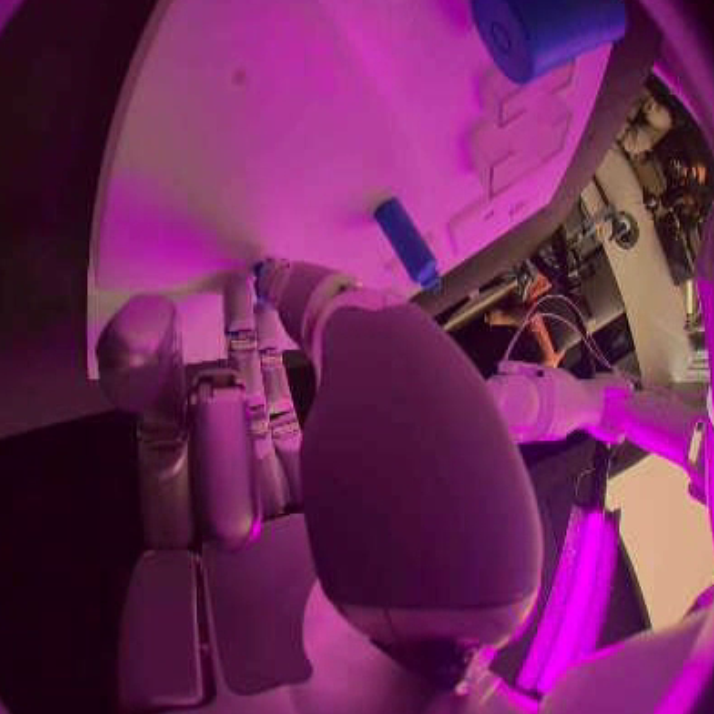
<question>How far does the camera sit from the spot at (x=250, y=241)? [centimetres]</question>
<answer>11.5 centimetres</answer>
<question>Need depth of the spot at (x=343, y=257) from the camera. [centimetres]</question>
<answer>17.9 centimetres</answer>
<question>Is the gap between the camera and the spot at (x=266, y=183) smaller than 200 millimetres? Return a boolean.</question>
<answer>true</answer>
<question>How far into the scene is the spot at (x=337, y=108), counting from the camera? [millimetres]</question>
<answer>76 millimetres</answer>
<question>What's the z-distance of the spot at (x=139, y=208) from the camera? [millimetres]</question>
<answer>61 millimetres</answer>
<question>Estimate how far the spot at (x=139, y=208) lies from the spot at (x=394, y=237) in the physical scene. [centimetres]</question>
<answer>12.0 centimetres</answer>
